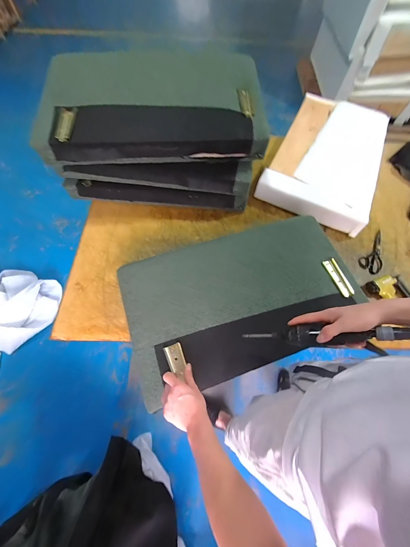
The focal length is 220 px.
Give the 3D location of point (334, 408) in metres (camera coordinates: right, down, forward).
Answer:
(0.216, 0.226, 0.375)

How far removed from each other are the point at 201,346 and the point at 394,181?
1.241m

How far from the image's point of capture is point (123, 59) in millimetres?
769

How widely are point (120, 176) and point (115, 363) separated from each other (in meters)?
1.043

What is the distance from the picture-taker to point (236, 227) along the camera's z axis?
958 mm

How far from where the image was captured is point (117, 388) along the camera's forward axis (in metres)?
1.301

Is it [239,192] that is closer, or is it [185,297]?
[185,297]

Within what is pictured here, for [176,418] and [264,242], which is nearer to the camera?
[176,418]

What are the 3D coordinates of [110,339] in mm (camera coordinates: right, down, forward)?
(-313, 219, 746)

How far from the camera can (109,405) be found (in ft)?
4.176

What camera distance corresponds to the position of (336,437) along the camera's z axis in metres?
0.340

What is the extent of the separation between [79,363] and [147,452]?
24.65 inches

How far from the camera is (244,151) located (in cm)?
75.5

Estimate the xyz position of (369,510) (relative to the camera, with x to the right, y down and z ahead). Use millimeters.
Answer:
(201, 288, 274)

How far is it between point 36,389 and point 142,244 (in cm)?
115.0

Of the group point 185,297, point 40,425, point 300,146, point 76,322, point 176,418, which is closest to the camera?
point 176,418

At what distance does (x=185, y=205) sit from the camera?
0.949m

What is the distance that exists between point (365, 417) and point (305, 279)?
457mm

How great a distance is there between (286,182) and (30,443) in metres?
1.815

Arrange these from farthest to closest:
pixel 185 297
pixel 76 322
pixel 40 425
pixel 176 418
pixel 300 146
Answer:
pixel 40 425 → pixel 300 146 → pixel 76 322 → pixel 185 297 → pixel 176 418

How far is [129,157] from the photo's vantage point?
73.6cm

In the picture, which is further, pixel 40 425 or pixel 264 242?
pixel 40 425

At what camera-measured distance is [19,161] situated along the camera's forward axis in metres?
1.998
